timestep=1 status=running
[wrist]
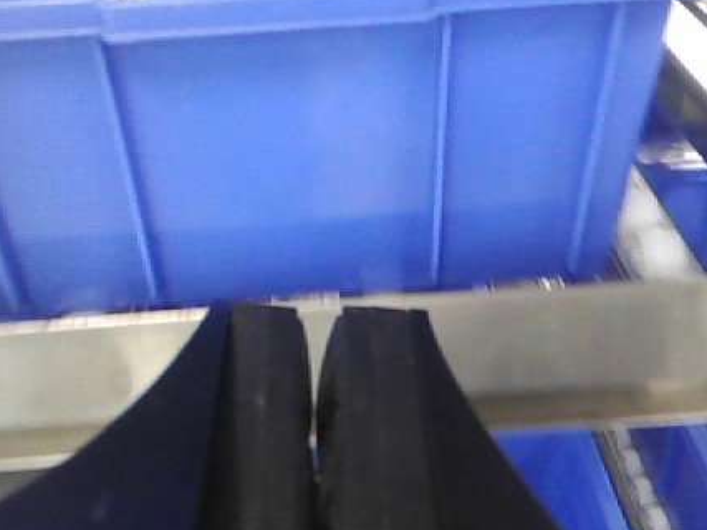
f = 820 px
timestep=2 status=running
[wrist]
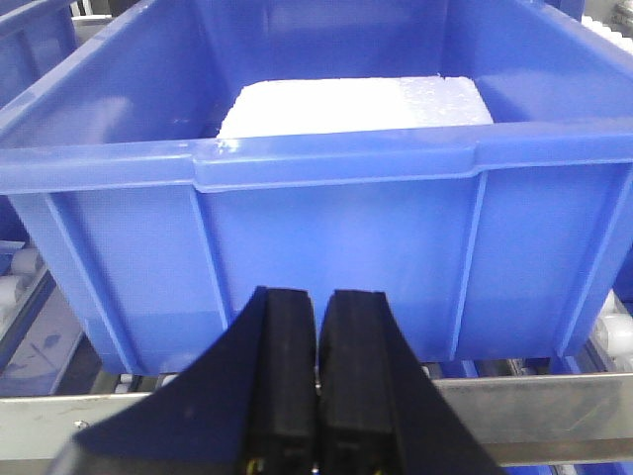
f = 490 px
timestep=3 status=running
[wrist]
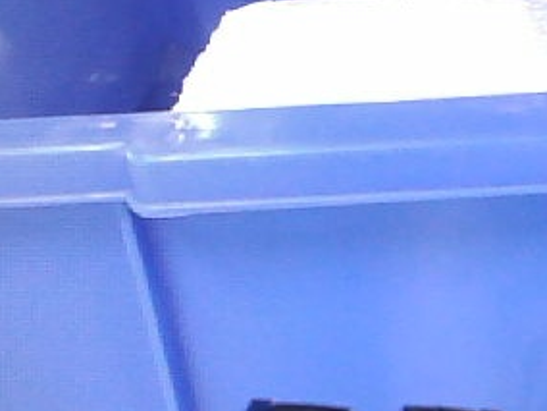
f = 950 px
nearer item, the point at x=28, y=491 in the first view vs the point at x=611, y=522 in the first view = the point at x=28, y=491 in the first view
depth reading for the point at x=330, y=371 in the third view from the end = 109 millimetres
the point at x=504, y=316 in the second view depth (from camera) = 296 millimetres
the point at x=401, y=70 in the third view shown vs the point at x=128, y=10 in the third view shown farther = the point at x=128, y=10 in the third view shown
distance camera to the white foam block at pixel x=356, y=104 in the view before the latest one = 478 millimetres
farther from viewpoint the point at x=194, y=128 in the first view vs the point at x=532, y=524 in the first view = the point at x=194, y=128 in the first view
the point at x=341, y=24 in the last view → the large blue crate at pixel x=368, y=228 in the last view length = 300 millimetres
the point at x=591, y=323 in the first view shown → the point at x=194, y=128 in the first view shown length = 205 millimetres
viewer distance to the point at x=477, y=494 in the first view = 86 millimetres
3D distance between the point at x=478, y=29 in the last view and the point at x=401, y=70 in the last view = 59 millimetres
